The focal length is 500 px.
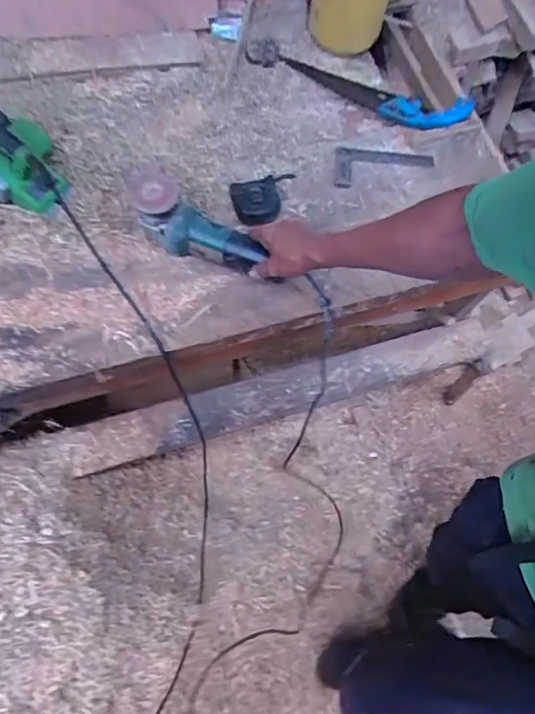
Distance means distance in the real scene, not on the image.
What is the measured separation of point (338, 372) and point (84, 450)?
1.995ft

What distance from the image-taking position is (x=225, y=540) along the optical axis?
4.459 feet

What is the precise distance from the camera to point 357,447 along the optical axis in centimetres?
149.3

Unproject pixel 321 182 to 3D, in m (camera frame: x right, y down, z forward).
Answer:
(0.103, -0.333, 0.962)

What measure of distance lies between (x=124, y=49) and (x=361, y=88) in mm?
502

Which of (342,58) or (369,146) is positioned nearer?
(369,146)

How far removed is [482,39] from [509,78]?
1.112 feet

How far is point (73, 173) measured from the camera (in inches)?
35.58

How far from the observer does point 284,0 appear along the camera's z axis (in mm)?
1125

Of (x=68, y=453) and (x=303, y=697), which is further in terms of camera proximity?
(x=303, y=697)

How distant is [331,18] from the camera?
113.3 centimetres

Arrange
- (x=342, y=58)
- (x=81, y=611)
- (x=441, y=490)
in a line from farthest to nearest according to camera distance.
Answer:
(x=441, y=490), (x=342, y=58), (x=81, y=611)

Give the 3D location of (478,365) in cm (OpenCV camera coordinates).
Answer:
(52.2, 2.0, 125.0)

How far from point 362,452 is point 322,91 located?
95.7 centimetres

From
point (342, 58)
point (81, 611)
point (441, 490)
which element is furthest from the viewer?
point (441, 490)

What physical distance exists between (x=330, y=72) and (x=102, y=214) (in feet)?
2.079

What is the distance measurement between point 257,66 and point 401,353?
0.738 m

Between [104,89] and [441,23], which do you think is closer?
[104,89]

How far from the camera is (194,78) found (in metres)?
1.072

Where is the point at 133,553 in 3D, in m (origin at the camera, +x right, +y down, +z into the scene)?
(-0.307, 0.452, 1.159)

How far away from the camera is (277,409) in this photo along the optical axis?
3.926 ft

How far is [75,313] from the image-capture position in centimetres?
81.3

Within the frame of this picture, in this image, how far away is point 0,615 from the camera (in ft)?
2.890
